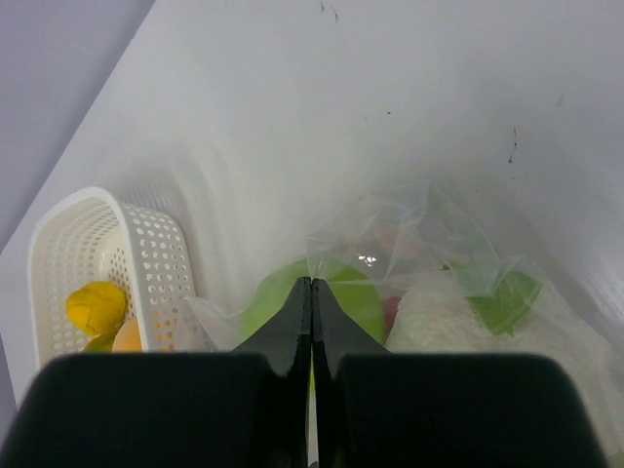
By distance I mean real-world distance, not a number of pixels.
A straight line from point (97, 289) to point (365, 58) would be 41 cm long.
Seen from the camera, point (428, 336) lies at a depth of 23 cm.
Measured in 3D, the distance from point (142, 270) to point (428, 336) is 26 cm.
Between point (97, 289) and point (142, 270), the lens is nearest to point (142, 270).
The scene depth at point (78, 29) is 46 cm.
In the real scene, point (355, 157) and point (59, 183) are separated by 54 cm, point to point.
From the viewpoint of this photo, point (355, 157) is 32 cm away.
